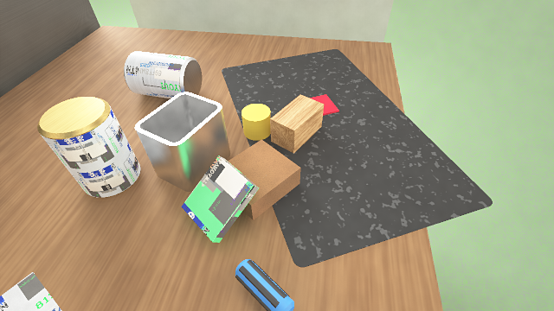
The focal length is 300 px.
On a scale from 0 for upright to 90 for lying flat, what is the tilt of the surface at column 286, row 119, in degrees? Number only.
90
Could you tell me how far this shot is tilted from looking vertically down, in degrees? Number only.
44
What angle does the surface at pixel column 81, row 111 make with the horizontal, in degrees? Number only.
0
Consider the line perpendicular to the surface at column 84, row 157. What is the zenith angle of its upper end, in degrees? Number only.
90
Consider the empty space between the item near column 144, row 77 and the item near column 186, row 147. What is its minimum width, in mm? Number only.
79
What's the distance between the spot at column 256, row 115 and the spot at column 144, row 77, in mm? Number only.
208
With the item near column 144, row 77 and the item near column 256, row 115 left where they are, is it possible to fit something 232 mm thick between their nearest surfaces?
Nope
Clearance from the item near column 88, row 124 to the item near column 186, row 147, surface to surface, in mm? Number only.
20
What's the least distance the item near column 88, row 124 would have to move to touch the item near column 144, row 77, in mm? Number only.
127
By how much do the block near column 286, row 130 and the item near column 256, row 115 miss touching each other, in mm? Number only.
10
